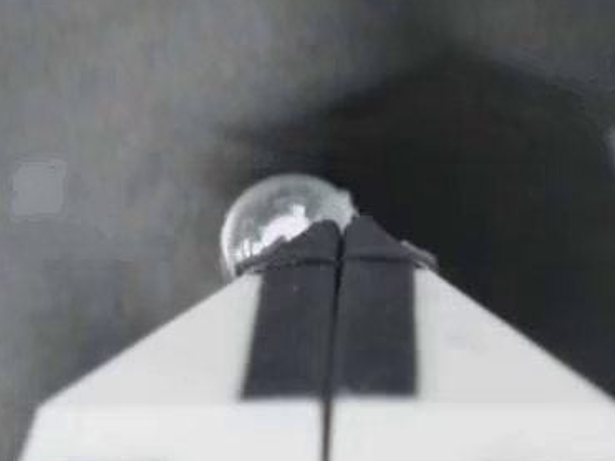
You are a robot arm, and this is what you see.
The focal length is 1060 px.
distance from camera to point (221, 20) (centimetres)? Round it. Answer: 43 cm
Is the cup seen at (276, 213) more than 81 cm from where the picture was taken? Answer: no
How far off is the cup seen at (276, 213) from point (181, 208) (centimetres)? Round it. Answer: 4 cm
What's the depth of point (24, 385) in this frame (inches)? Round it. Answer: 14 in
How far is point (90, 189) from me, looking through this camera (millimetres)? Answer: 394 mm
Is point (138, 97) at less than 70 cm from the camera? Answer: yes
